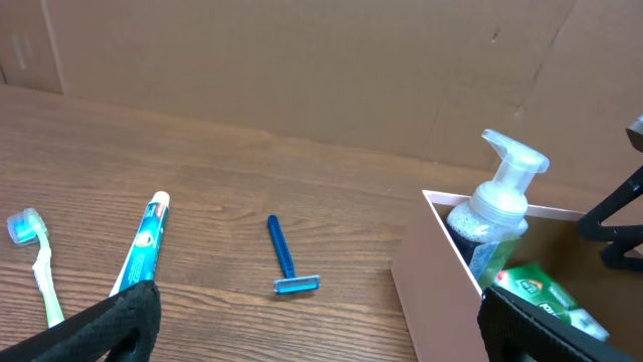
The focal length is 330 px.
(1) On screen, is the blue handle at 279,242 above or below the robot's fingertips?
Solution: The blue handle at 279,242 appears above the robot's fingertips in the photo.
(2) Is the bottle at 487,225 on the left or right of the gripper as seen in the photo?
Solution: Should be right.
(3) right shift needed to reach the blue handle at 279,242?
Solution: No.
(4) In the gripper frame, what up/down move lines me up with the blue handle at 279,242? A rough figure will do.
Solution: For the arm to point straight at the blue handle at 279,242, its up/down shift in the gripper frame is 14 cm down.
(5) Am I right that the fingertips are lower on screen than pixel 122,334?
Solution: No.
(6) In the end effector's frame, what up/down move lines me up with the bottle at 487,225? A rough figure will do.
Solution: The TCP, moving up or down in the tool frame to center on the bottle at 487,225, needs to go 8 cm down.
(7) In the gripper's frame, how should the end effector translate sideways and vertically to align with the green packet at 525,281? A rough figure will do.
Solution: The gripper should go 21 cm to the right and 16 cm down.
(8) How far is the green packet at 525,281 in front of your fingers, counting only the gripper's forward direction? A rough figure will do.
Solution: Approximately 18 cm.
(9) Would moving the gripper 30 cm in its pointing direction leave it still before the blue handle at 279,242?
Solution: No.
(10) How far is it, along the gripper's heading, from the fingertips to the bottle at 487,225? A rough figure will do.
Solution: Still 16 cm.
